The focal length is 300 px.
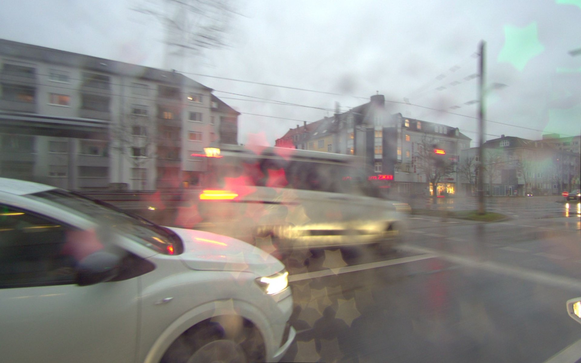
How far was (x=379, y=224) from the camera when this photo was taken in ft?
20.8

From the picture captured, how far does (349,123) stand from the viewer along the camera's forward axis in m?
61.8

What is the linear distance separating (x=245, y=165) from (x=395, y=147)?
59756 millimetres

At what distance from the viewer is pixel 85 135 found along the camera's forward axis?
776cm

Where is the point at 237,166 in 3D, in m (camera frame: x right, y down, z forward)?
(-0.90, -0.27, 4.85)

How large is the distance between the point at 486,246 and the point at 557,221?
4078 cm

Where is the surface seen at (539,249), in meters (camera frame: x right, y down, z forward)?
(5.69, 1.46, 6.86)

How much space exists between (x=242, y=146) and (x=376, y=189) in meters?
3.07

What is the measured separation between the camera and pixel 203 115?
42657mm

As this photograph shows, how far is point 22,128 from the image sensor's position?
6.29 m

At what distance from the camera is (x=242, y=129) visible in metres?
4.86

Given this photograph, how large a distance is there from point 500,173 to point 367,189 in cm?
6777

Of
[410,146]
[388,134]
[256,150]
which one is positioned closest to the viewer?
[256,150]

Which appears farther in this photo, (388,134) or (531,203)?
(388,134)

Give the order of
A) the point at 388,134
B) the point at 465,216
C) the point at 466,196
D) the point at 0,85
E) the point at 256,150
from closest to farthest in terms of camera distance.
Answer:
the point at 256,150
the point at 466,196
the point at 465,216
the point at 0,85
the point at 388,134

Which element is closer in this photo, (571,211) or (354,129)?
(571,211)

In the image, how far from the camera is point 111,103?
3692cm

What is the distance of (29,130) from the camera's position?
7.12 meters

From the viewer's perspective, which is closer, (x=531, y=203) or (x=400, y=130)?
(x=531, y=203)

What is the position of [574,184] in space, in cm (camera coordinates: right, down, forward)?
(3762, 15, 3979)

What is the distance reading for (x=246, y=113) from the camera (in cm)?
482

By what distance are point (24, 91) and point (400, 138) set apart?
2319 inches

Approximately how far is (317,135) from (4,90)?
183 ft
